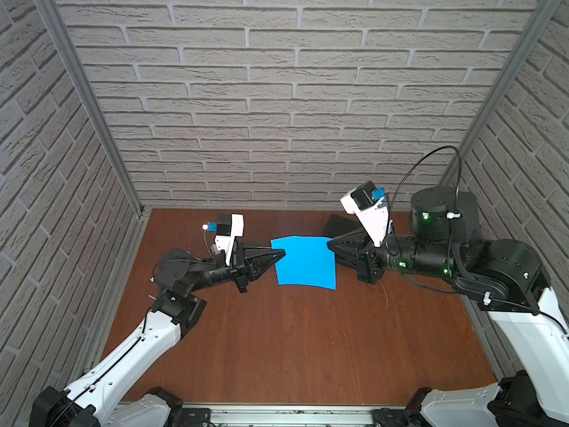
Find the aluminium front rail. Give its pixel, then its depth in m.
(233, 425), 0.771 m
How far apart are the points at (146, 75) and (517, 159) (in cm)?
105.7
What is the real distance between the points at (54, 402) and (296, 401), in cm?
56.9
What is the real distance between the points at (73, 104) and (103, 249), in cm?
44.5
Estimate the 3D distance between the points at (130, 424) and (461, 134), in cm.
120.2
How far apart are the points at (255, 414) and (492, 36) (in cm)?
115.5
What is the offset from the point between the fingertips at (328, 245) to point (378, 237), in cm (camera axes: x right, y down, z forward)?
6.1, -1.5, -8.2
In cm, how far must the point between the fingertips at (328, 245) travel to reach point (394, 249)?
13.0
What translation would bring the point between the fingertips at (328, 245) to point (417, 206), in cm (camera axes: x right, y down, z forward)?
7.7, -5.2, -17.0
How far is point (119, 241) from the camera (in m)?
1.146
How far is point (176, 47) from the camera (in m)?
0.815
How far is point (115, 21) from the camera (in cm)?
76.6
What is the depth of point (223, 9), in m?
0.746
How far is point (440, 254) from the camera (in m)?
0.406
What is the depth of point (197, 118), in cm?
96.9
